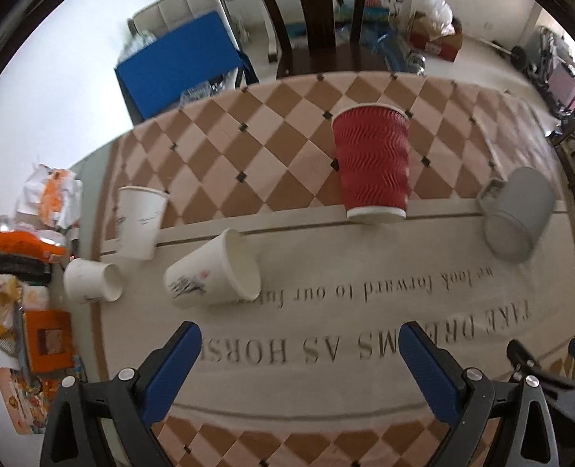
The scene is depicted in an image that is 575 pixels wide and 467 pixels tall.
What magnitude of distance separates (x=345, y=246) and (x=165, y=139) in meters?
0.338

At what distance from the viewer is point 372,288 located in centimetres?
24.6

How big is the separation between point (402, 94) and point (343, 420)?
18.14 inches

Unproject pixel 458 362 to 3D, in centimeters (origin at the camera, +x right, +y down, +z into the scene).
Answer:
(20.4, 15.0, 20.3)

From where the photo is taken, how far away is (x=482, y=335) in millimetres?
205

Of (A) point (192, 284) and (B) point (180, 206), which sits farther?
(B) point (180, 206)

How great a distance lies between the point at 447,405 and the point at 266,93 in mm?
413

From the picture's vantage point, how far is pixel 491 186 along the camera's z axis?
242 mm

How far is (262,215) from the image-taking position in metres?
0.288

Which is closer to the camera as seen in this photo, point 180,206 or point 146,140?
point 180,206

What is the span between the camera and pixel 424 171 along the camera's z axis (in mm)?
268

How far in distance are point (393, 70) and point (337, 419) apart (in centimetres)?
152.4

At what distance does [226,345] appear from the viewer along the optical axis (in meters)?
0.257

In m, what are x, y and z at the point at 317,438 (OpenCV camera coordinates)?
(0.033, 0.244, 0.210)

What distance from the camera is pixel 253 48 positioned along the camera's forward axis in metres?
1.473

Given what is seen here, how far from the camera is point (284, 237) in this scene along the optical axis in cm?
27.7

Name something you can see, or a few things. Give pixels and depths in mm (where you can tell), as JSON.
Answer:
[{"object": "red ribbed cup", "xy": [374, 163], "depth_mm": 216}, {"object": "white paper cup", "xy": [215, 273], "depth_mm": 210}, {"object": "blue board", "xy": [179, 61], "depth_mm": 673}, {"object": "dark wooden chair", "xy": [317, 30]}, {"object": "checked tablecloth", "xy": [336, 454], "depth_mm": 198}]

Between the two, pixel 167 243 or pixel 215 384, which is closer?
pixel 215 384
